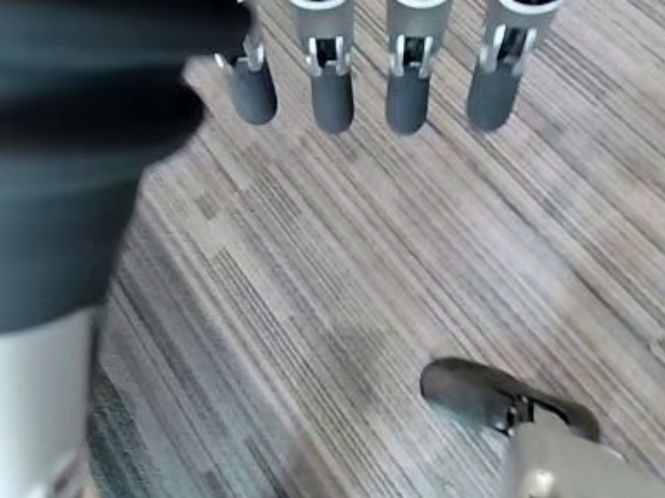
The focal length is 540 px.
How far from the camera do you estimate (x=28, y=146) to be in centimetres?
5.7

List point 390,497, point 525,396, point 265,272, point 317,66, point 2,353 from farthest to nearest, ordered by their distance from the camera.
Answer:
point 265,272 → point 390,497 → point 525,396 → point 317,66 → point 2,353

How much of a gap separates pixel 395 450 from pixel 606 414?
218mm

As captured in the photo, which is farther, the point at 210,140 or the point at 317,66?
the point at 210,140

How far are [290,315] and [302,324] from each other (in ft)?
0.061

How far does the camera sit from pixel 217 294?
0.695m

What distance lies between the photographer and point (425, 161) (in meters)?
0.616

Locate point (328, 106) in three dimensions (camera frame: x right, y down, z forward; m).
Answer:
(-0.001, -0.046, 0.174)

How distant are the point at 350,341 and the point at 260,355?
0.381 ft

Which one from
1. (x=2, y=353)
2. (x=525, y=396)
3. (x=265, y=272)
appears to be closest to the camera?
(x=2, y=353)

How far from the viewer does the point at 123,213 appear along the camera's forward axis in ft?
0.243

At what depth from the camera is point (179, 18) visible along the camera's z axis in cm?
6.0

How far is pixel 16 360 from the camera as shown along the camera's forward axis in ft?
0.240

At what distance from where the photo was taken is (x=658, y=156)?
20.98 inches

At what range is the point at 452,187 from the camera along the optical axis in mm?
603

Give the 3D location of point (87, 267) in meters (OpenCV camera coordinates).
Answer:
(-0.032, 0.002, 0.074)

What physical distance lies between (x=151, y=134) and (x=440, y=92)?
590 mm

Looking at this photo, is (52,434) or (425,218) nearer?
(52,434)

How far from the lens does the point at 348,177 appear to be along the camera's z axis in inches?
25.42

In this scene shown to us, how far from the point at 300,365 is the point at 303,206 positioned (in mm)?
189

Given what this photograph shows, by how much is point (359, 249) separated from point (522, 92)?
0.251 metres

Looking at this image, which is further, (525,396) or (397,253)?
(397,253)

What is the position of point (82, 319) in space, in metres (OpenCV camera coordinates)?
(-0.035, 0.010, 0.078)
